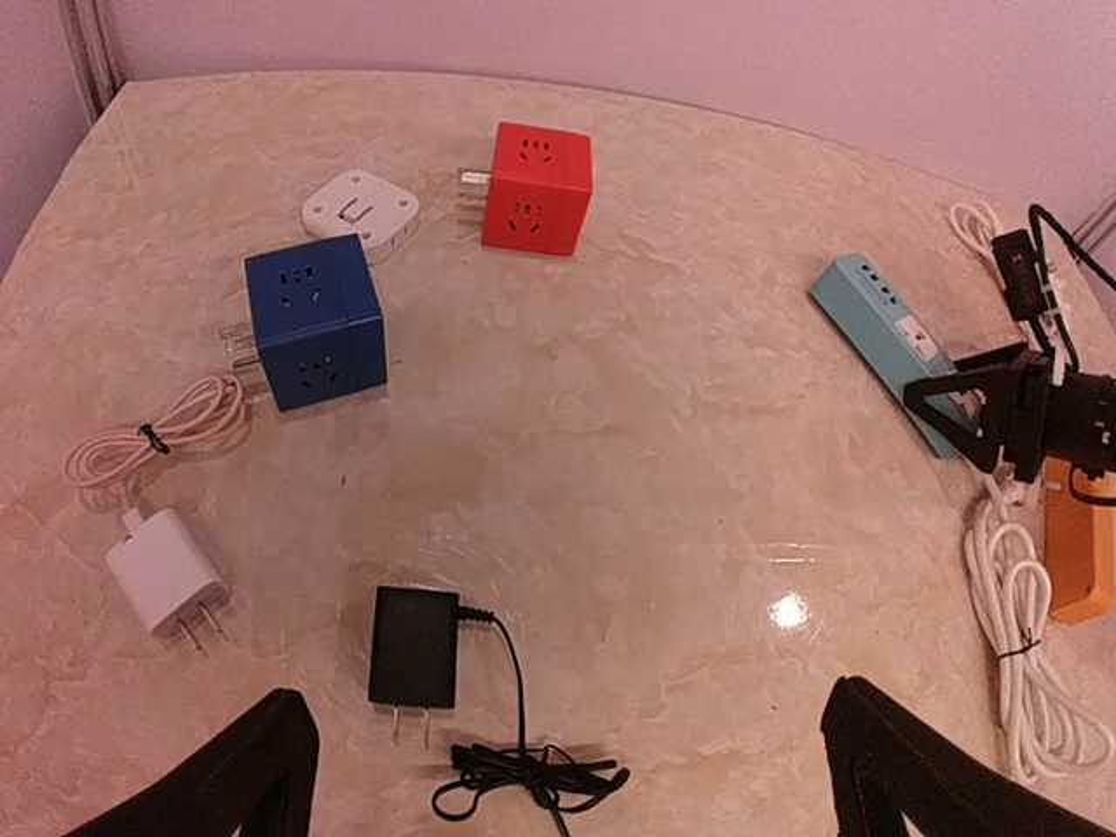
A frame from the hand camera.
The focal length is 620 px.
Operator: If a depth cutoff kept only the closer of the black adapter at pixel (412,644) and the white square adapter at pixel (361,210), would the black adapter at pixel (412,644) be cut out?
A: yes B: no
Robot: B
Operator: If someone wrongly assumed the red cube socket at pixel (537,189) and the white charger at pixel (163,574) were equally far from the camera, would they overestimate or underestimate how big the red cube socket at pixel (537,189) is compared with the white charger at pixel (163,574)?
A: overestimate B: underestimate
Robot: B
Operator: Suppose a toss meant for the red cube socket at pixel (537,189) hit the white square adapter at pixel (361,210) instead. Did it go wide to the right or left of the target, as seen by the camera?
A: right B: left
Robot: B
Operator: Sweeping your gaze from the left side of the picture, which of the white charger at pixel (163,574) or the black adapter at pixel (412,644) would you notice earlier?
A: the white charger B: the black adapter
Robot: A
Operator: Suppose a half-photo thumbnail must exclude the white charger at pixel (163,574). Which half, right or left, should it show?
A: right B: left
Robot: A
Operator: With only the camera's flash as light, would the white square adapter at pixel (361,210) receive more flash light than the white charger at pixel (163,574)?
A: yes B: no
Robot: B
